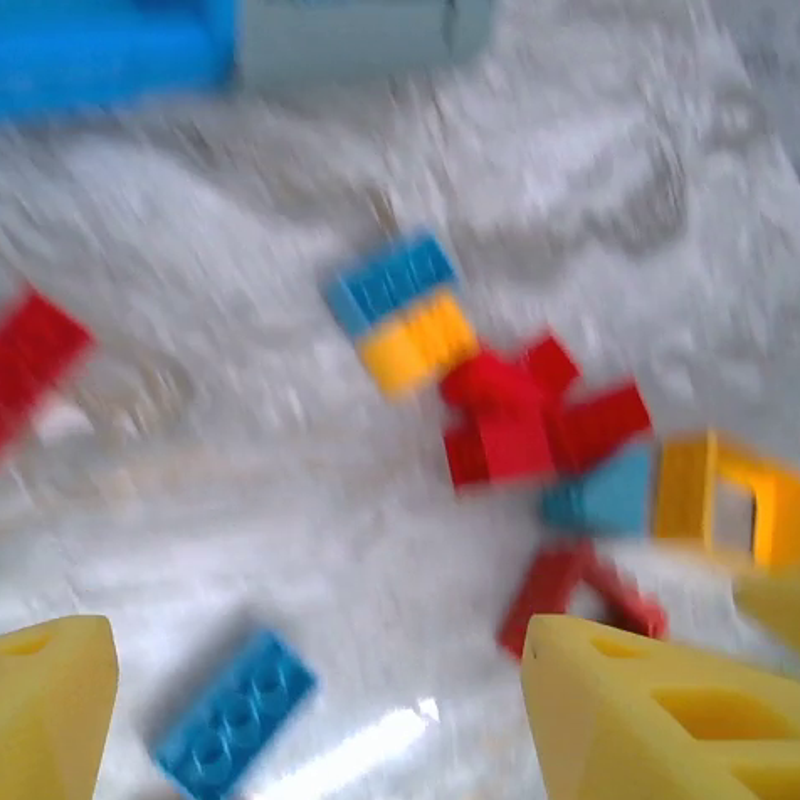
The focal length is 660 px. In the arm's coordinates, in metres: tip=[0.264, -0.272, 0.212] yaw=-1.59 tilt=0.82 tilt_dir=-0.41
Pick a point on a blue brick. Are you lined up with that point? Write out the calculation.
Blue brick: at (236, 718)
Where the gripper would land, going straight down: (135, 623)
Offset right in the image ≈ 0.039 m
Offset up in the image ≈ -0.034 m
Image right, in the arm's axes = (cos(yaw), sin(yaw)) = (cos(-1.59), sin(-1.59)) = (-0.019, -1.000)
Image up, in the arm's axes = (-sin(yaw), cos(yaw)) = (1.000, -0.019)
Move = offset right · image right + offset up · image up = 0.039 · (-0.019, -1.000) + (-0.034) · (1.000, -0.019) = (-0.035, -0.038) m
Goal = tip + move = (0.264, -0.272) + (-0.035, -0.038) = (0.229, -0.310) m
Distance to move = √((-0.035)² + (-0.038)²) = 0.052 m
Lined up (within 0.02 m)? 0.052 ≥ 0.02, so no
